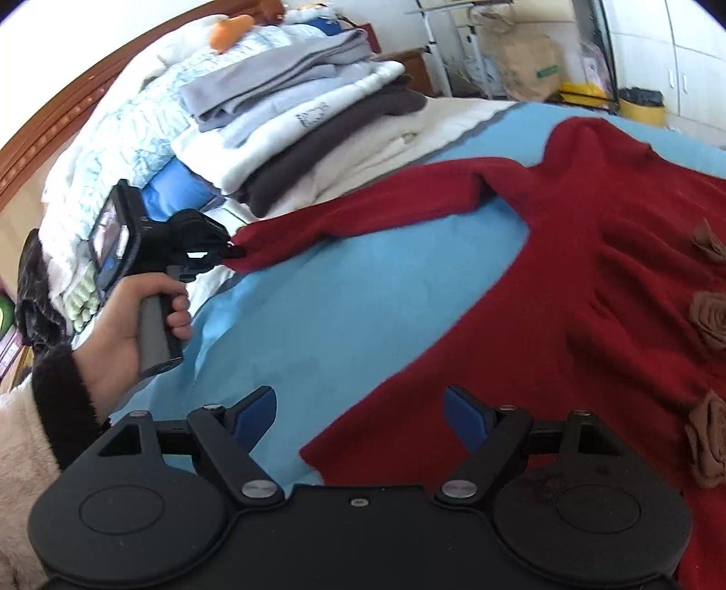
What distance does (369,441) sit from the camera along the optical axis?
0.19 meters

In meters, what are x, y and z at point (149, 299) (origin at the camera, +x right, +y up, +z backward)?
(-0.181, 0.016, -0.254)

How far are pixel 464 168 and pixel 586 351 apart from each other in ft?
0.81

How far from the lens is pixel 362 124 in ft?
1.48

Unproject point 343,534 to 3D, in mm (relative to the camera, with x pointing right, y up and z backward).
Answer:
(-2, -35, -47)

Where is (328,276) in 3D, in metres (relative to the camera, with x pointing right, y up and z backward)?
(-0.029, 0.040, -0.328)

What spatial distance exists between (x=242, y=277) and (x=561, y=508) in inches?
15.67

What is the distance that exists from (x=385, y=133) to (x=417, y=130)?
0.08 meters

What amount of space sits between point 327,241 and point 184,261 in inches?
6.52

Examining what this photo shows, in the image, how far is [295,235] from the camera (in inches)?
15.27

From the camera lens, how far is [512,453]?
69 millimetres

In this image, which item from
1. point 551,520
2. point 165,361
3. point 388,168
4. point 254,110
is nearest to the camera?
point 551,520

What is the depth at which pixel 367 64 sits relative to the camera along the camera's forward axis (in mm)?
409

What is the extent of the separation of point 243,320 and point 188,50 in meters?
0.92

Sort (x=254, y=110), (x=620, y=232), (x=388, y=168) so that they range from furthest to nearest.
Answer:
(x=388, y=168) → (x=254, y=110) → (x=620, y=232)

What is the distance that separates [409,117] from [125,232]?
463 mm

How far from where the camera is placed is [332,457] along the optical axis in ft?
0.63

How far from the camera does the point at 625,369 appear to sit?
0.440 ft

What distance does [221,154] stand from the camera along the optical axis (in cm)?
40.1

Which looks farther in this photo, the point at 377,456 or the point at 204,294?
the point at 204,294

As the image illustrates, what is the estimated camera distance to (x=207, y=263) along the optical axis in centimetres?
38.3

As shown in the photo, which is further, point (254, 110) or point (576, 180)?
point (254, 110)

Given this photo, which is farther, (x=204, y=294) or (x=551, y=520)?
(x=204, y=294)
